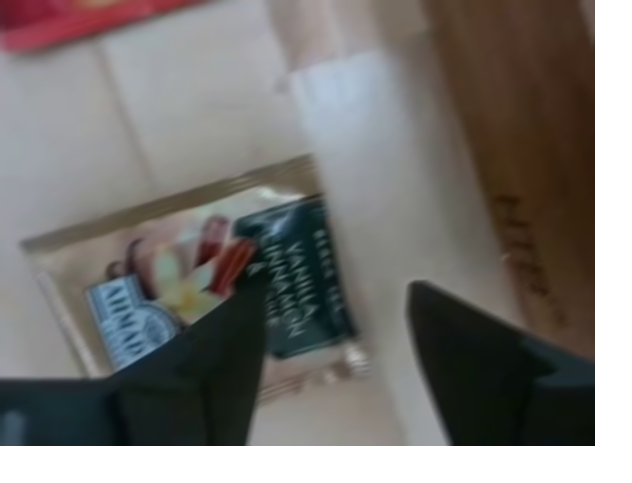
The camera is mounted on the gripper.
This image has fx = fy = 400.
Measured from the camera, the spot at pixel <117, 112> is 10.3 cm away.
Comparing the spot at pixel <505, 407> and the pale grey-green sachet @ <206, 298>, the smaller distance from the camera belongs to the spot at pixel <505, 407>.
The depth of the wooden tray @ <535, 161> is 9.4 cm.
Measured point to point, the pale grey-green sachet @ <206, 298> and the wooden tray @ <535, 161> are 8.9 cm apart.
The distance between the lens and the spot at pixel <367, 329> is 11.9 cm.
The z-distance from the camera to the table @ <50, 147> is 10.2 cm.
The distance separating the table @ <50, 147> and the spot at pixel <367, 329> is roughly 9.9 cm.
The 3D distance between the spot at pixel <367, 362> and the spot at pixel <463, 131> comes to 7.3 cm.
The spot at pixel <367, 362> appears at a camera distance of 12.0 cm.
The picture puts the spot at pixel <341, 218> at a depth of 11.4 cm.
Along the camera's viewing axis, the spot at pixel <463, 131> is 11.6 cm out.
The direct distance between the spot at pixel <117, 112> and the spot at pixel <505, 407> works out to 10.6 cm.
